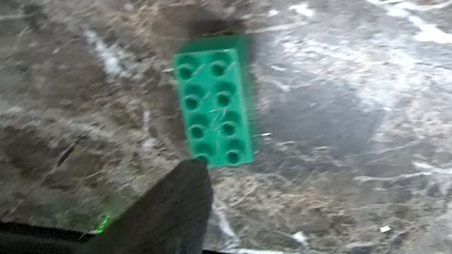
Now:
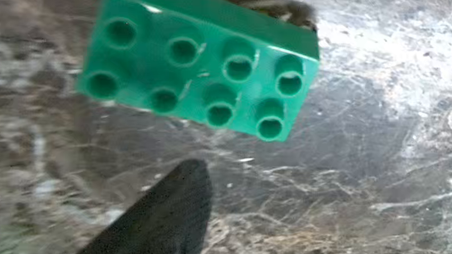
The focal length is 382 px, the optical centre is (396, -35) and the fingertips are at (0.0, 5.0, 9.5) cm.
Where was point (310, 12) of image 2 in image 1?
[302, 34]
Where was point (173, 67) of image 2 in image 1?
[213, 80]
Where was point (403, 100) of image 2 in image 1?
[372, 97]
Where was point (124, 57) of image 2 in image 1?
[186, 86]
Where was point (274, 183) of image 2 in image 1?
[285, 152]
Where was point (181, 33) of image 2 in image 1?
[218, 59]
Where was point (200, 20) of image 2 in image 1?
[230, 49]
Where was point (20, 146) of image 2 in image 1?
[136, 115]
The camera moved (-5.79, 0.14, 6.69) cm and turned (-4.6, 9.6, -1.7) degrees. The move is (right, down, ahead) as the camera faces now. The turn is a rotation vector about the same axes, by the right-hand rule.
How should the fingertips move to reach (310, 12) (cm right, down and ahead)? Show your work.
In image 1: (302, 34)
Lens distortion: small
Without the rotation = (302, 34) rotated by (4.6, -9.6, 1.7) degrees = (230, 2)
Shift in x = 230 - 310 = -80 px
Pixels from centre = 230 - 396 = -166 px
Depth = (focal length · move right - pixels from centre · move ahead) / shift = (382 · (-5.79) - (-166) · 6.69) / (-80) = (-2211.78 - (-1110.54)) / (-80) = -1101.24 / (-80) = 13.8 cm
Right of the camera = (x - centre x) · depth / focal length = (310 - 396) · 13.8 / 382 = -3.1 cm
Down from the camera = (y - centre y) · depth / focal length = (12 - (-35)) · 13.8 / 382 = 1.7 cm
From the fingertips = (right, down, depth) - fingertips = (-3.1, 1.7, 13.8) - (0.0, 5.0, 9.5) = (-3.1, -3.3, 4.3) cm
Would the fingertips close on that exact spot? no
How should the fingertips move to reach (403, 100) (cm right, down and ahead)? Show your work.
In image 1: (372, 97)
Lens distortion: small
Without the rotation = (372, 97) rotated by (4.6, -9.6, 1.7) degrees = (304, 65)
Shift in x = 304 - 403 = -99 px
Pixels from centre = 304 - 396 = -92 px
Depth = (focal length · move right - pixels from centre · move ahead) / shift = (382 · (-5.79) - (-92) · 6.69) / (-99) = (-2211.78 - (-615.48)) / (-99) = -1596.3 / (-99) = 16.1 cm
Right of the camera ≈ 0.3 cm
Down from the camera ≈ 5.3 cm
From the fingertips = (right, down, depth) - fingertips = (0.3, 5.3, 16.1) - (0.0, 5.0, 9.5) = (0.3, 0.3, 6.6) cm
Would the fingertips close on that exact spot? no
